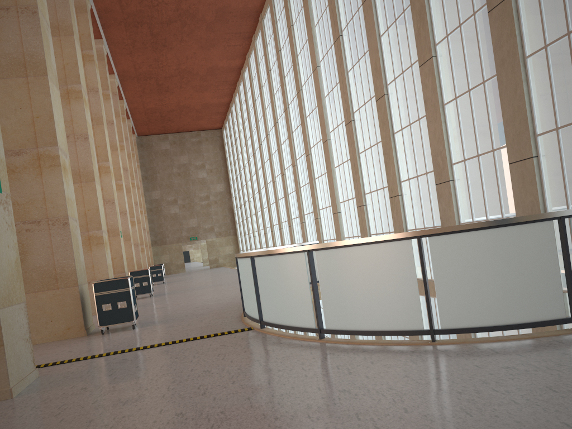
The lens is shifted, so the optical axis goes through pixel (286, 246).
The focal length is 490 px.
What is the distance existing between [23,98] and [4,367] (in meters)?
9.36

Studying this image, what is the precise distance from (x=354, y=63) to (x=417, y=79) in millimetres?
5126

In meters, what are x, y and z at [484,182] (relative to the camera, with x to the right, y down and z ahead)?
(5.05, -1.63, 12.60)

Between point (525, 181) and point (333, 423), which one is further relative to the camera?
point (525, 181)

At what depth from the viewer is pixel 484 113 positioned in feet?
40.1

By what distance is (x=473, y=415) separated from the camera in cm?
467

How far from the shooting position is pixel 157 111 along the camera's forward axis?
51751 mm

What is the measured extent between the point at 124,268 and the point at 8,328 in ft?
64.1

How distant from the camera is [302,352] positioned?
8315 millimetres

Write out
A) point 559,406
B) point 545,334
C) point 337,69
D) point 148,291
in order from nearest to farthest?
point 559,406, point 545,334, point 337,69, point 148,291

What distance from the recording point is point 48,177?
1433cm

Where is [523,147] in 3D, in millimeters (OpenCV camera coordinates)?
(5207, -2172, 10829)

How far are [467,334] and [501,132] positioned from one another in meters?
5.73

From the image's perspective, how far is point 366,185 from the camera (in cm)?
2003

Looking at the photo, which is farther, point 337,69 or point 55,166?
point 337,69

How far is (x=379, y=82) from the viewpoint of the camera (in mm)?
17301

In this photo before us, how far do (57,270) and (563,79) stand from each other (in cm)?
1354

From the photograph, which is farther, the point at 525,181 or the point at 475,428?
the point at 525,181

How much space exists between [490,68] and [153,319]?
12.1 meters

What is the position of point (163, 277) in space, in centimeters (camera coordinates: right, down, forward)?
(-978, 248, 3961)

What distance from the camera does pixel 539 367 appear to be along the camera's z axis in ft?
19.1

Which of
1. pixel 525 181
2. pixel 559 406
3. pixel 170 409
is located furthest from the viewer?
pixel 525 181

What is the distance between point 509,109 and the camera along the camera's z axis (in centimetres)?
1109
